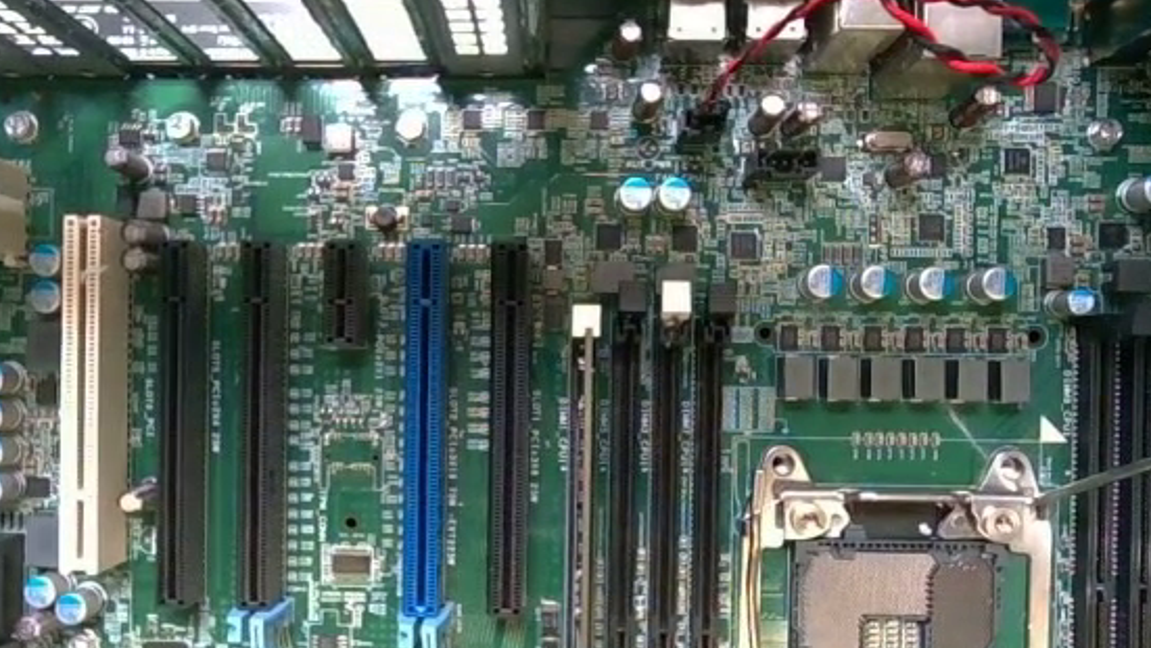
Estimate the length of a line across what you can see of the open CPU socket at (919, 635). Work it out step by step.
True size ≈ 6.5 cm
Edges: (787, 638), (1050, 634)
Apparent size = sqrt((1050 - 787)^2 + (638 - 634)^2) = 263 px
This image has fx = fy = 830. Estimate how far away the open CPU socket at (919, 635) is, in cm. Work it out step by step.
Distance = focal length * true size / apparent size = 830 * 6.5 / 263 = 20.5 cm
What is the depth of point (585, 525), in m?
0.184
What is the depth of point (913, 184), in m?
0.203
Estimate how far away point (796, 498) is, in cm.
20.0
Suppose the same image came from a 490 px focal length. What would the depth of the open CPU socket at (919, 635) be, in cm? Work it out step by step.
Distance = focal length * true size / apparent size = 490 * 6.5 / 263 = 12.1 cm
